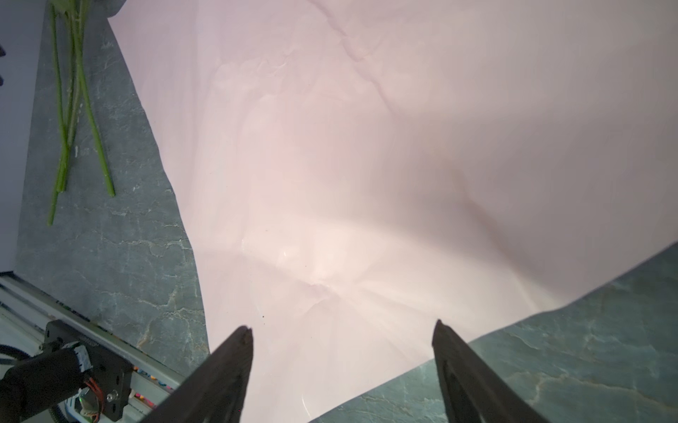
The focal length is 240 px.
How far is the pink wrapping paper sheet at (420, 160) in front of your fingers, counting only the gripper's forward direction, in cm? around 12.8 cm
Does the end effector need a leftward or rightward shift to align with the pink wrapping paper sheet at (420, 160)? right
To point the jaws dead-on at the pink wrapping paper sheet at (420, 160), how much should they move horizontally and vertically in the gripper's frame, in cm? 6.7 cm right / 2.9 cm up
